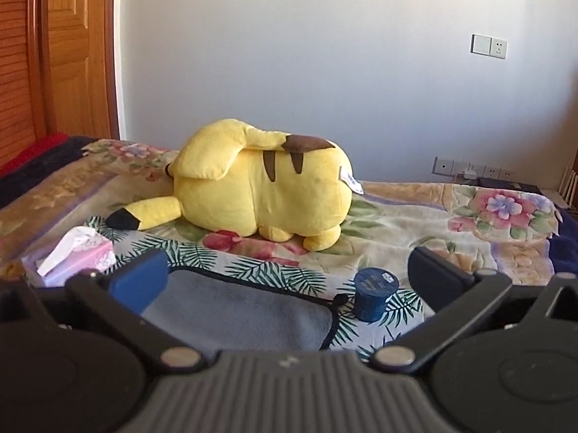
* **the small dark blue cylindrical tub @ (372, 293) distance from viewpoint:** 482 mm
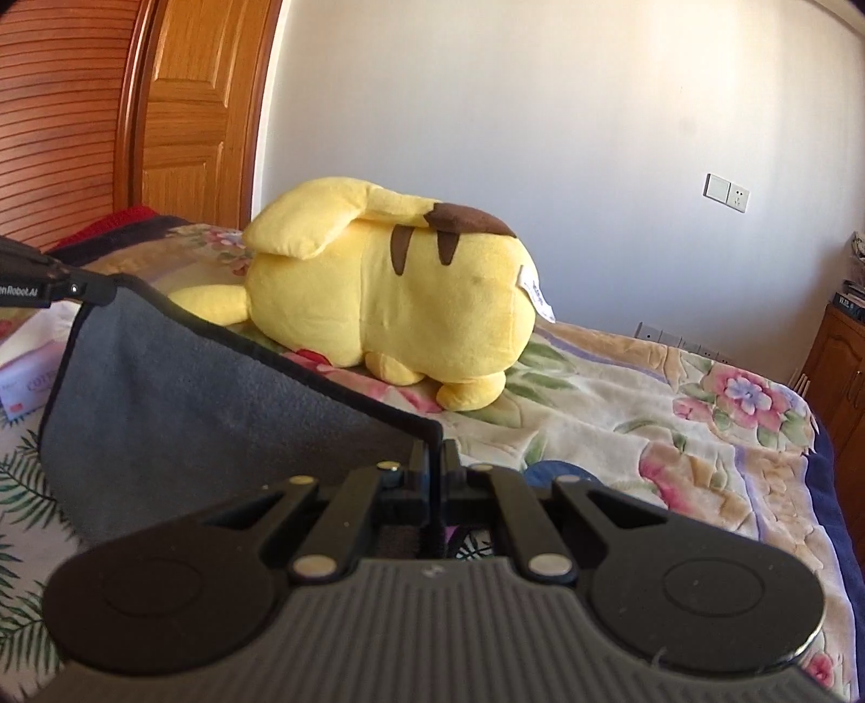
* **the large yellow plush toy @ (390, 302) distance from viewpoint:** 437 mm
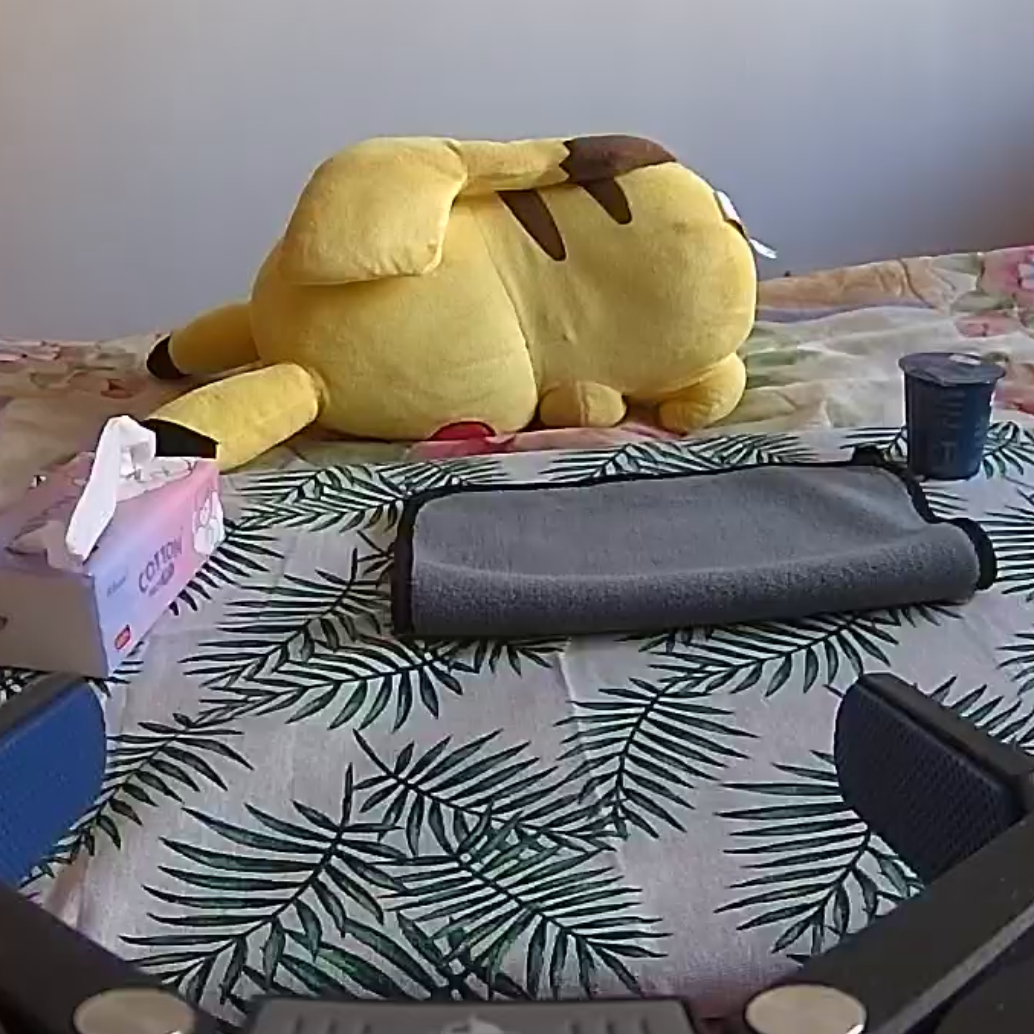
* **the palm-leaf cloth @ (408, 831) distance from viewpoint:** 379 mm
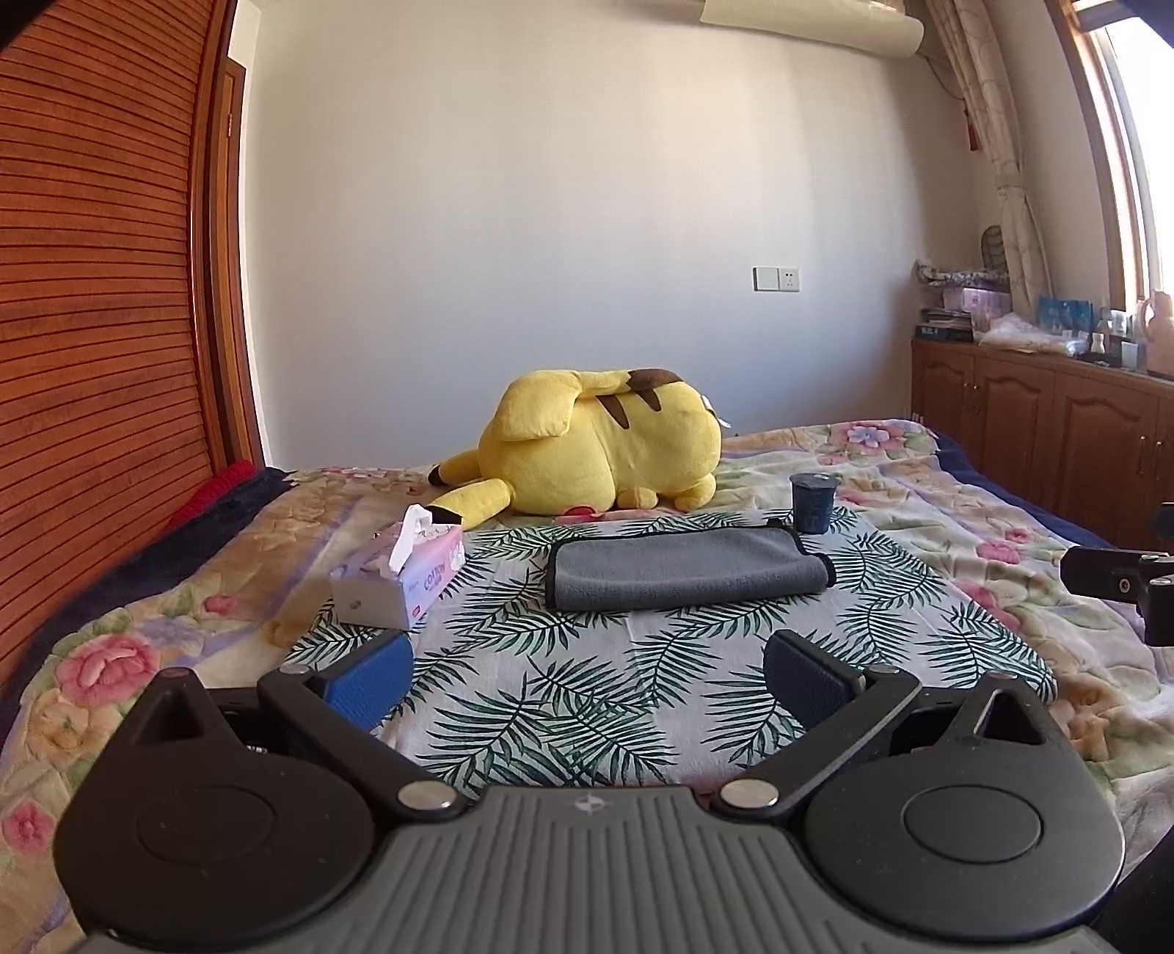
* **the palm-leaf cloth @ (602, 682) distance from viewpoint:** 400 mm
